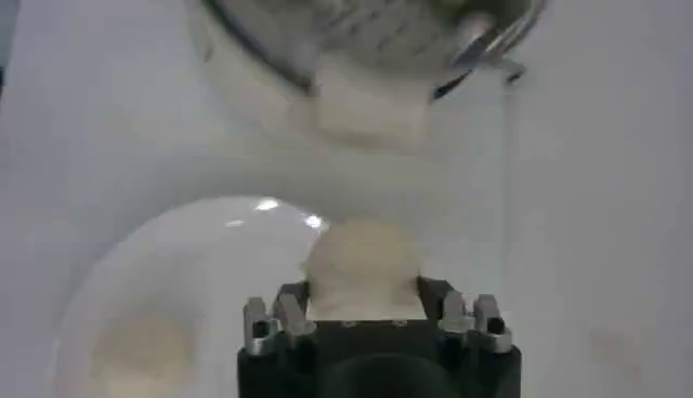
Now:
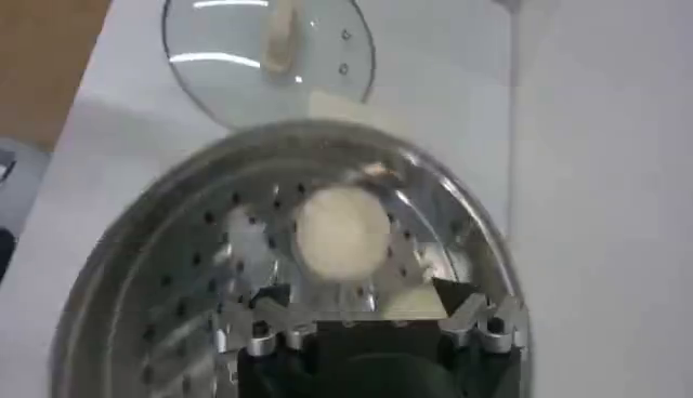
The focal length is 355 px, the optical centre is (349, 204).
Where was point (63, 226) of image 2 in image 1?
out of view
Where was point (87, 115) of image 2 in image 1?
out of view
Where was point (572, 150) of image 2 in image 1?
out of view
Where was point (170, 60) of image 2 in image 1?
out of view
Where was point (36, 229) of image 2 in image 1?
out of view
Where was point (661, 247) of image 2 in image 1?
out of view
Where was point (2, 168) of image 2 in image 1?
out of view
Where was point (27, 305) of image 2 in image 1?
out of view
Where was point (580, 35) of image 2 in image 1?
out of view
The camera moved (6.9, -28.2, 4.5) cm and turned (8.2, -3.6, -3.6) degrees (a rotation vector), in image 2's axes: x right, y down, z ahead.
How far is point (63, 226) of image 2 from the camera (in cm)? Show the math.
Same point in image 1: out of view, so can't triangulate
Depth by eye ~ 36.7 cm
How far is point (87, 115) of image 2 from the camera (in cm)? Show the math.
Same point in image 1: out of view, so can't triangulate
Depth by eye ~ 39.8 cm
